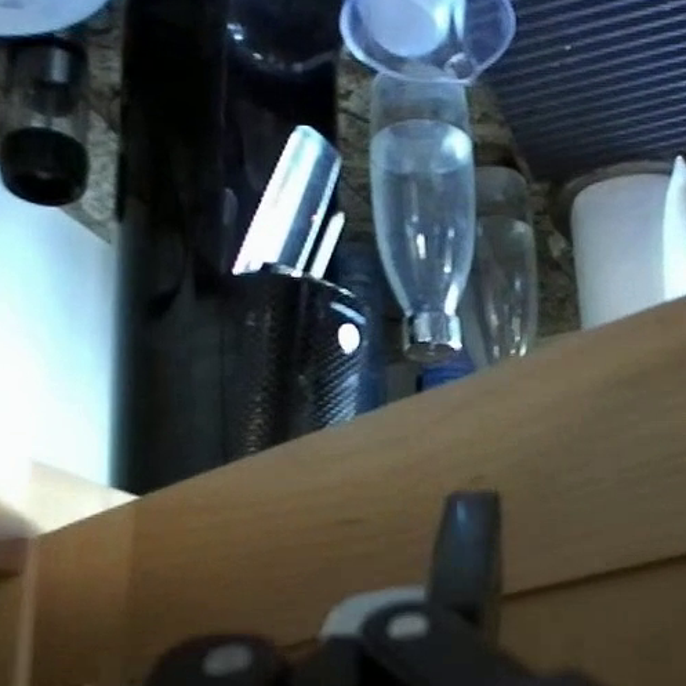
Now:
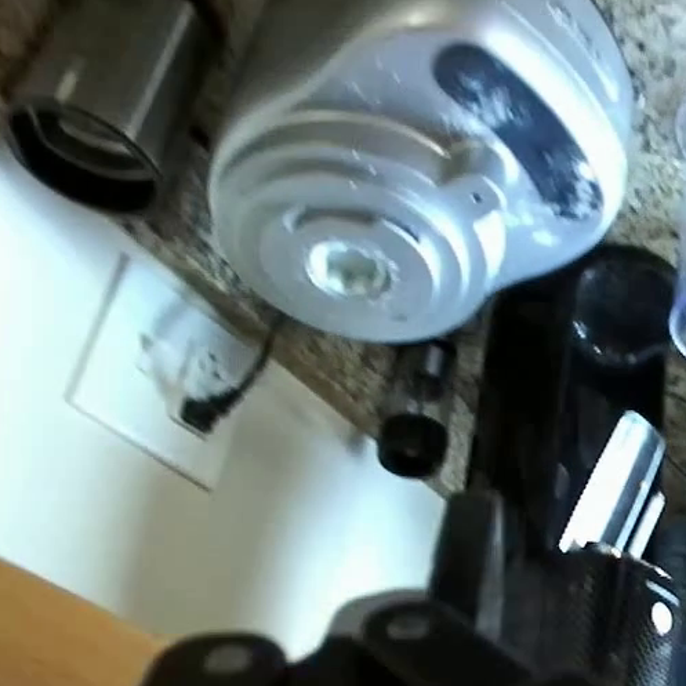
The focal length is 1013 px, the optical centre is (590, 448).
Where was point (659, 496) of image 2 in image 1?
[337, 215]
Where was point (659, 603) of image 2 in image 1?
[344, 324]
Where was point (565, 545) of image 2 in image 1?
[239, 269]
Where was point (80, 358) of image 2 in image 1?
out of view
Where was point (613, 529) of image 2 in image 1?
[290, 250]
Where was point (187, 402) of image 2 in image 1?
out of view
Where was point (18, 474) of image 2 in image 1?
out of view
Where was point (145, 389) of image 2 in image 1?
out of view
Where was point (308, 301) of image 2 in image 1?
out of view
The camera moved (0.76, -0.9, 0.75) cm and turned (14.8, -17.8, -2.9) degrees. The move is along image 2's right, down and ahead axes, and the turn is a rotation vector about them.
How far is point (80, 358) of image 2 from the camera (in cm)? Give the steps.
Match in image 1: out of view, so can't triangulate
Depth ≈ 66.4 cm
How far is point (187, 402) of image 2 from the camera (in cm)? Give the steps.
Match in image 1: out of view, so can't triangulate
Depth ≈ 73.2 cm
